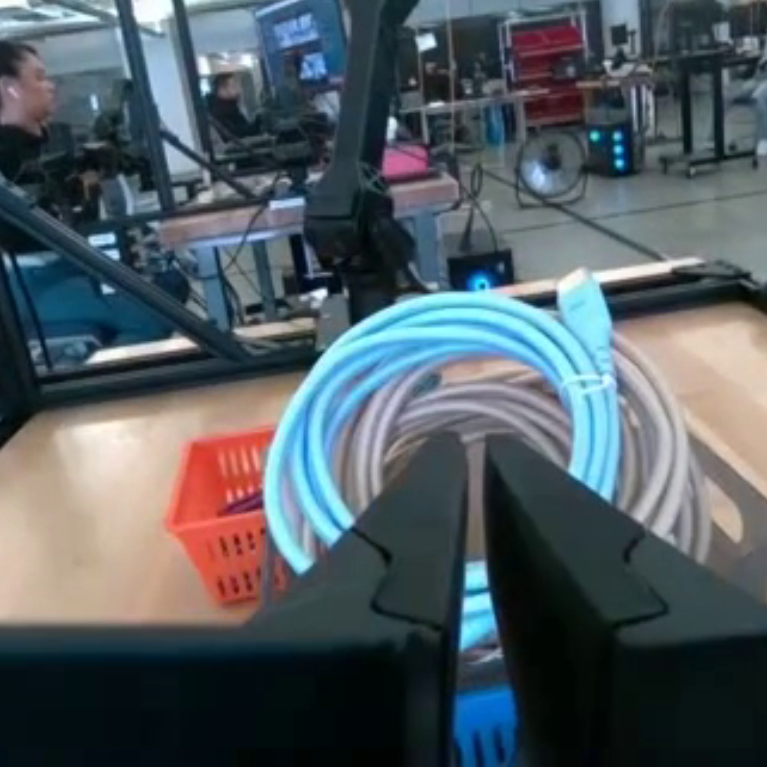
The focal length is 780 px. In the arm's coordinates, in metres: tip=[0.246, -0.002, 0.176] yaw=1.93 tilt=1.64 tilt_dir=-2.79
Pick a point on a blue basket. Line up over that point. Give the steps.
Blue basket: at (486, 708)
Spot straight below the gripper: below the picture
Error right in the picture ≈ -0.007 m
Error up in the picture ≈ 0.119 m
Picture right, in the arm's axes = (cos(yaw), sin(yaw)) = (cos(1.93), sin(1.93)) = (-0.352, 0.936)
Picture up, in the arm's axes = (-sin(yaw), cos(yaw)) = (-0.936, -0.352)
Move = error right × picture right + error up × picture up = -0.007 × (-0.352, 0.936) + 0.119 × (-0.936, -0.352) = (-0.109, -0.048) m
New position = tip + move = (0.246, -0.002) + (-0.109, -0.048) = (0.137, -0.050) m
Distance to move = √((-0.109)² + (-0.048)²) = 0.119 m
Lined up already (within 0.02 m)? 0.119 ≥ 0.02, so no
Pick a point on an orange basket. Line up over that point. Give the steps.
Orange basket: at (221, 536)
Spot straight below the gripper: below the picture
Error right in the picture ≈ -0.129 m
Error up in the picture ≈ 0.248 m
Picture right, in the arm's axes = (cos(yaw), sin(yaw)) = (cos(1.93), sin(1.93)) = (-0.352, 0.936)
Picture up, in the arm's axes = (-sin(yaw), cos(yaw)) = (-0.936, -0.352)
Move = error right × picture right + error up × picture up = -0.129 × (-0.352, 0.936) + 0.248 × (-0.936, -0.352) = (-0.187, -0.208) m
New position = tip + move = (0.246, -0.002) + (-0.187, -0.208) = (0.059, -0.210) m
Distance to move = √((-0.187)² + (-0.208)²) = 0.280 m
Lined up already (within 0.02 m)? 0.280 ≥ 0.02, so no
